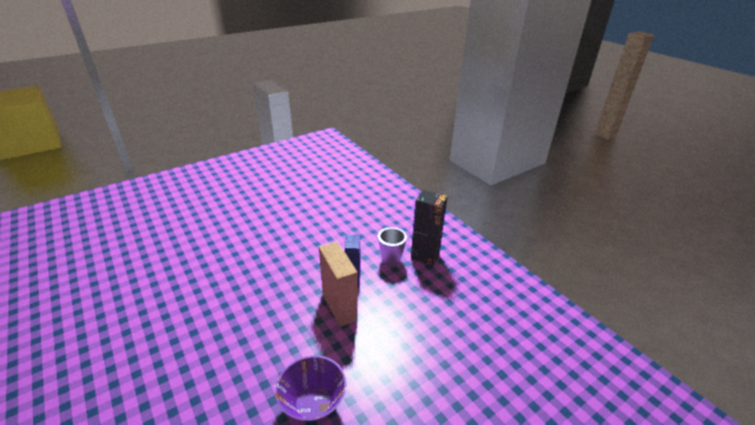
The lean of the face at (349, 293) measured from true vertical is 0°.
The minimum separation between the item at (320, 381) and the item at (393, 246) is 9.0 inches.
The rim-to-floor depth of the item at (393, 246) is 2.2 inches.
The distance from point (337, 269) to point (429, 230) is 7.7 inches.
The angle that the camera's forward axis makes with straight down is 54°.
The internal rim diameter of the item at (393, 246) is 1.7 inches.
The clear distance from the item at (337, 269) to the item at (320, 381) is 3.3 inches.
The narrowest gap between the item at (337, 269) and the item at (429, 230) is 5.7 inches.
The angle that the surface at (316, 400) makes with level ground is 0°.
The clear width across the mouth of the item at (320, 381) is 3.2 inches.
